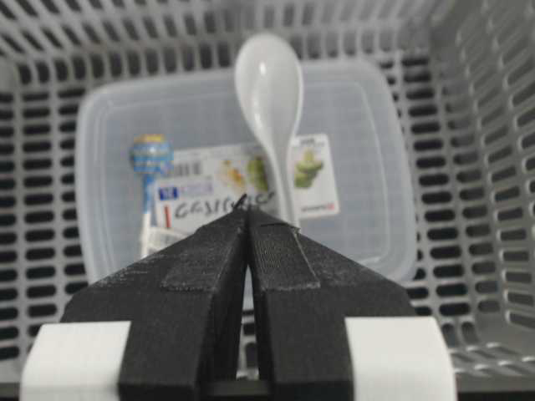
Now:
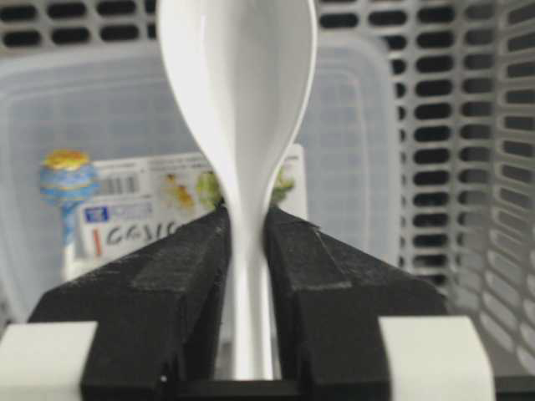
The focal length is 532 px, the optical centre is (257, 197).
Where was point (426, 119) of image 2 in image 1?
[425, 154]
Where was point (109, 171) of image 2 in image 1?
[180, 159]
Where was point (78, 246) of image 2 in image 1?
[153, 218]
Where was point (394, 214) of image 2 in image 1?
[404, 189]
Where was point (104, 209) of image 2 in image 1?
[174, 189]
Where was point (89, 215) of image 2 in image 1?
[161, 194]
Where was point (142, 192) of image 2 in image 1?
[205, 174]
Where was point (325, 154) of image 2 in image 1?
[345, 144]
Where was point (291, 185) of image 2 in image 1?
[320, 165]
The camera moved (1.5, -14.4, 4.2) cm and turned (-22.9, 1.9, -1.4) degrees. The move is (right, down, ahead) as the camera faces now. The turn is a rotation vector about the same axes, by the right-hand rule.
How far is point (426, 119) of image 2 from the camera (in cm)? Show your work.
Match in image 1: (425, 154)
Lens distortion: small
Corrected for the turn = (425, 154) rotated by (22.9, -1.9, 1.4) degrees = (429, -74)
Shift in y = -74 − 119 = -193 px
Pixels from centre = -74 − 197 = -271 px
Depth = (focal length × move down − pixels from centre × move ahead) / shift = (532 × (-14.4) − (-271) × 4.2) / (-193) = (-7660.8 − (-1138.2)) / (-193) = -6522.6 / (-193) = 33.8 cm
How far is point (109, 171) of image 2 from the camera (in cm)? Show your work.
Match in image 1: (180, 159)
Lens distortion: small
Corrected for the turn = (180, 159) rotated by (22.9, -1.9, 1.4) degrees = (155, -77)
Shift in y = -77 − 171 = -248 px
Pixels from centre = -77 − 197 = -274 px
Depth = (focal length × move down − pixels from centre × move ahead) / shift = (532 × (-14.4) − (-274) × 4.2) / (-248) = (-7660.8 − (-1150.8)) / (-248) = -6510 / (-248) = 26.2 cm
